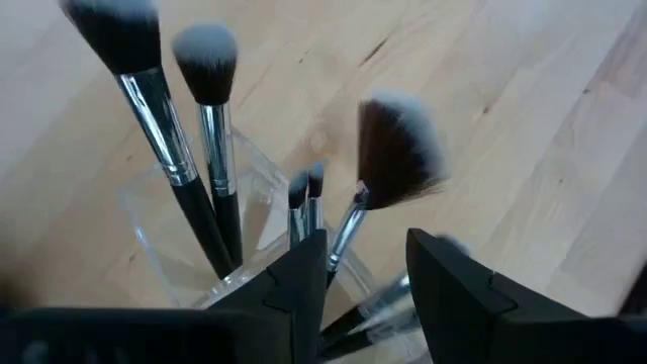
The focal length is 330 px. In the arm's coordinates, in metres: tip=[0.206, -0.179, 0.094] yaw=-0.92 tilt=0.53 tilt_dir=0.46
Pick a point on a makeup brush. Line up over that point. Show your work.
Makeup brush: pixel (115, 23)
Where the gripper would land: (324, 242)
Error right in the image ≈ -0.073 m
Error up in the image ≈ 0.062 m
Image right, in the arm's axes = (cos(yaw), sin(yaw)) = (cos(-0.92), sin(-0.92)) = (0.606, -0.796)
Image up, in the arm's axes = (-sin(yaw), cos(yaw)) = (0.796, 0.606)
Move = error right × image right + error up × image up = -0.073 × (0.606, -0.796) + 0.062 × (0.796, 0.606) = (0.005, 0.096) m
Target = tip + move = (0.206, -0.179) + (0.005, 0.096) = (0.211, -0.083) m
Length of the move = √(0.005² + 0.096²) = 0.096 m
Lined up already (within 0.02 m)? 0.096 ≥ 0.02, so no
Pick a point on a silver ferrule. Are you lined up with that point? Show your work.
Silver ferrule: pixel (145, 87)
Where the gripper would land: (324, 242)
Error right in the image ≈ -0.071 m
Error up in the image ≈ 0.050 m
Image right, in the arm's axes = (cos(yaw), sin(yaw)) = (cos(-0.92), sin(-0.92)) = (0.606, -0.796)
Image up, in the arm's axes = (-sin(yaw), cos(yaw)) = (0.796, 0.606)
Move = error right × image right + error up × image up = -0.071 × (0.606, -0.796) + 0.050 × (0.796, 0.606) = (-0.003, 0.087) m
Target = tip + move = (0.206, -0.179) + (-0.003, 0.087) = (0.203, -0.092) m
Length of the move = √((-0.003)² + 0.087²) = 0.087 m
Lined up (within 0.02 m)? 0.087 ≥ 0.02, so no
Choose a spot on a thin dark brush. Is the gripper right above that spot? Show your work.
Thin dark brush: pixel (205, 49)
Where the gripper would land: (324, 242)
Error right in the image ≈ -0.051 m
Error up in the image ≈ 0.063 m
Image right, in the arm's axes = (cos(yaw), sin(yaw)) = (cos(-0.92), sin(-0.92)) = (0.606, -0.796)
Image up, in the arm's axes = (-sin(yaw), cos(yaw)) = (0.796, 0.606)
Move = error right × image right + error up × image up = -0.051 × (0.606, -0.796) + 0.063 × (0.796, 0.606) = (0.019, 0.079) m
Target = tip + move = (0.206, -0.179) + (0.019, 0.079) = (0.225, -0.100) m
Length of the move = √(0.019² + 0.079²) = 0.081 m
Lined up (within 0.02 m)? 0.081 ≥ 0.02, so no
